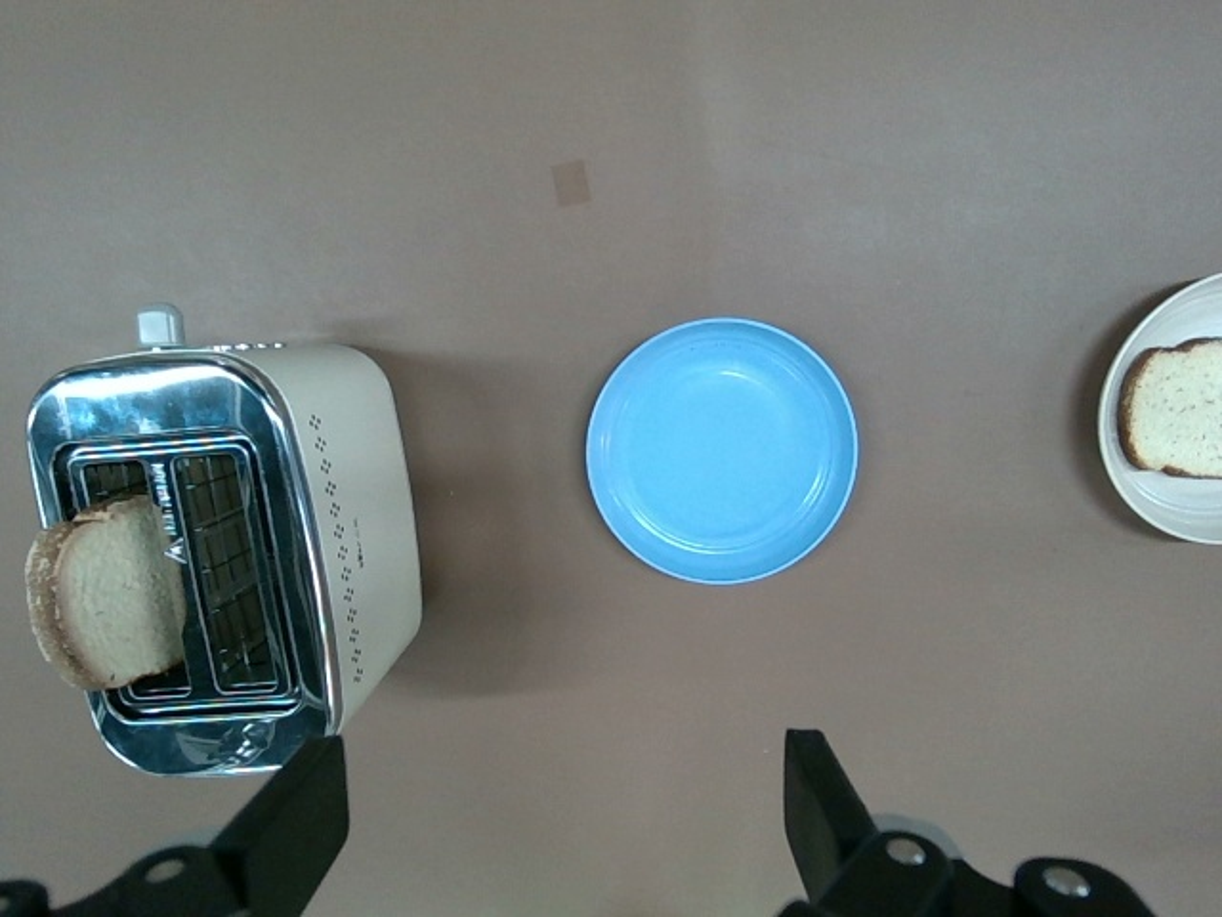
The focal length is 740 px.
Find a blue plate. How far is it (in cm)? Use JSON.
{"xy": [722, 451], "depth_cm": 55.7}
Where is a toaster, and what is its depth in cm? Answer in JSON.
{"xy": [363, 554], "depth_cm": 46.7}
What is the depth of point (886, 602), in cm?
58.1
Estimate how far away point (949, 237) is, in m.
0.53
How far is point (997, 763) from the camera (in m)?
0.60
